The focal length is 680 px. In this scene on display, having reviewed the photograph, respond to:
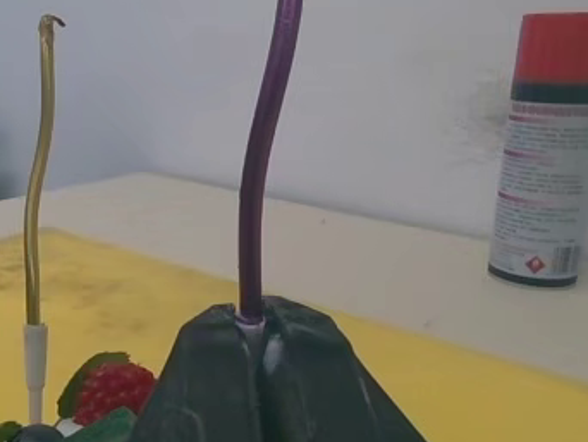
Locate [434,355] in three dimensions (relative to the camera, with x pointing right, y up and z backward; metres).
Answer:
(0.073, -0.071, -0.366)

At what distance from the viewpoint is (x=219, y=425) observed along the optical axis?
0.07m

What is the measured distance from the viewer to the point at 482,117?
62.5 centimetres

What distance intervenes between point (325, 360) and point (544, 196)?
453 mm

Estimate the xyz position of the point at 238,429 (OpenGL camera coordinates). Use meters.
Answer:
(-0.006, -0.021, -0.065)

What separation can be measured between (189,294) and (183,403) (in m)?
0.36

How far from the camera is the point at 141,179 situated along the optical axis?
847mm

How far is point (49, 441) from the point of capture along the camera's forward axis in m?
0.12

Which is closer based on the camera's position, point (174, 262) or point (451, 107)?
point (174, 262)

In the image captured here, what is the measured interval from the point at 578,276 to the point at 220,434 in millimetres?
529

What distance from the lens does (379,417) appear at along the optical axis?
0.07 m

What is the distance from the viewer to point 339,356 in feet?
0.26

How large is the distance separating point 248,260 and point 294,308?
12 millimetres

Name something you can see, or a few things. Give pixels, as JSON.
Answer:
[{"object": "thin purple candle", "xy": [274, 100]}, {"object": "yellow candle", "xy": [40, 171]}]

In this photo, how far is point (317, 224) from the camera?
2.159 ft

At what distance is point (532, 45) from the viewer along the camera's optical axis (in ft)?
1.61
